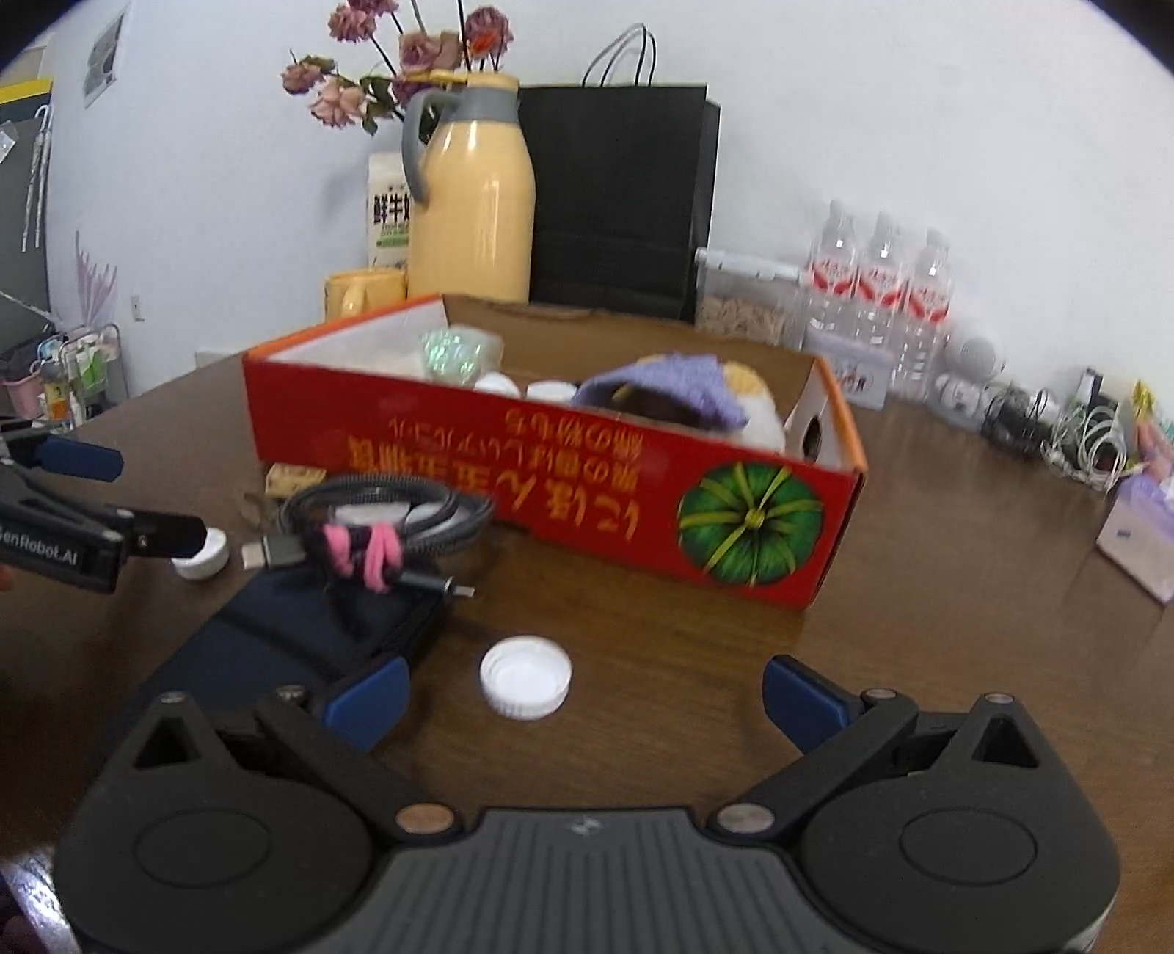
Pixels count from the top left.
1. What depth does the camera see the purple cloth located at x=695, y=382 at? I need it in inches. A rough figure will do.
11 in
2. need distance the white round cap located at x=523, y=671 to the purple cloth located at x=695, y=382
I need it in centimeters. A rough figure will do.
17 cm
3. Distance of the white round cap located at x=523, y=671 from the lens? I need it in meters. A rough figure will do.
0.18 m
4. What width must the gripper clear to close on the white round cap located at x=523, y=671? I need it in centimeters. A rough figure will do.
3 cm
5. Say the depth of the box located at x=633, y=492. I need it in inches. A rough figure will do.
9 in
